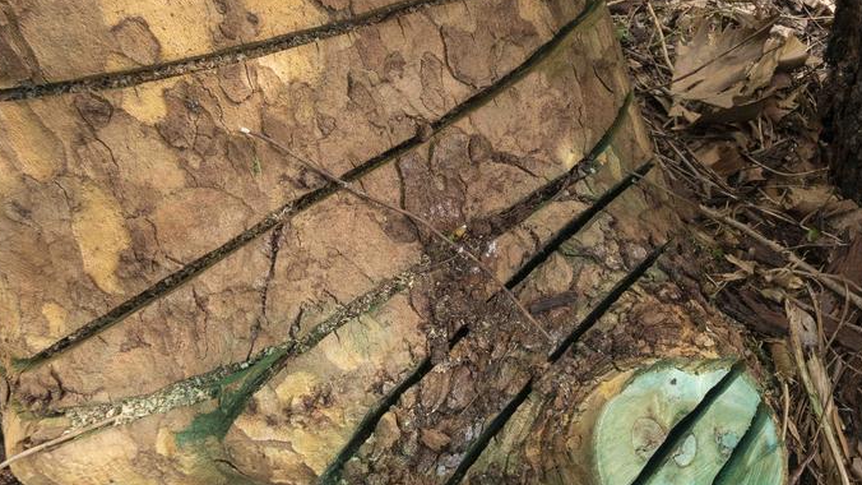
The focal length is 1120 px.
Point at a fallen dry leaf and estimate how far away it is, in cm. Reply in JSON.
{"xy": [735, 68], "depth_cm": 113.7}
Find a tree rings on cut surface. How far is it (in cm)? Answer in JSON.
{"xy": [687, 475], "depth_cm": 66.1}
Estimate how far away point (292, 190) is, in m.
0.698
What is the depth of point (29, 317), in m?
0.701
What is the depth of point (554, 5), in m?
0.756
